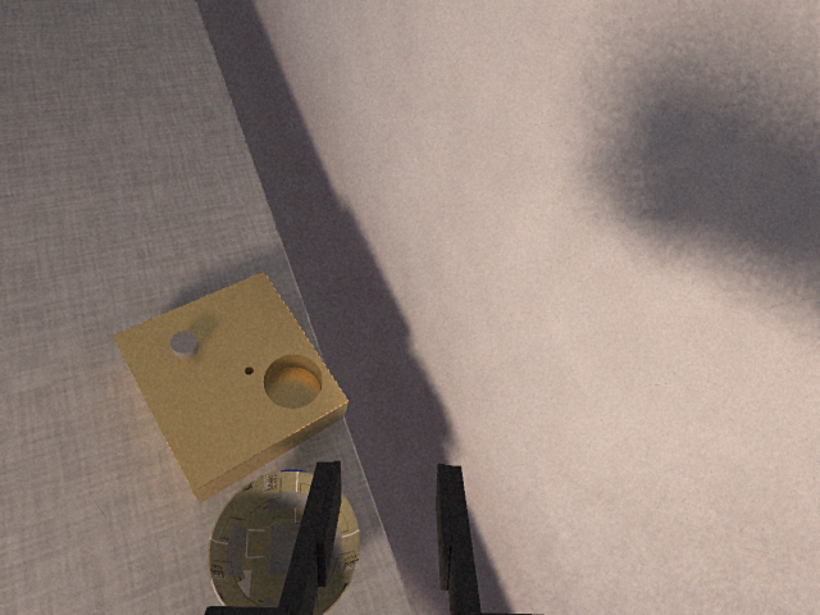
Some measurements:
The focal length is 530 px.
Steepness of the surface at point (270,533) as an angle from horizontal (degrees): 1
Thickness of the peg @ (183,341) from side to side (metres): 0.019
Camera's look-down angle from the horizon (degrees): 58
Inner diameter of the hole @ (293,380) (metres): 0.046
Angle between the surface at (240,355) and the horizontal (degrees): 0
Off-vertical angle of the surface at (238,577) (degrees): 39
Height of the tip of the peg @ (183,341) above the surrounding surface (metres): 0.011
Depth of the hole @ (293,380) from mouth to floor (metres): 0.026
